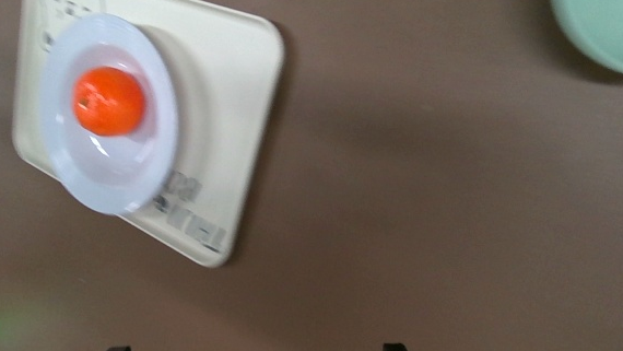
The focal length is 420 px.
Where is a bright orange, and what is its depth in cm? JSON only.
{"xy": [107, 95], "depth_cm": 43.0}
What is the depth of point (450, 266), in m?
0.36
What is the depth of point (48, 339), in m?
0.66
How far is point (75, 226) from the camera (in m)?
0.58
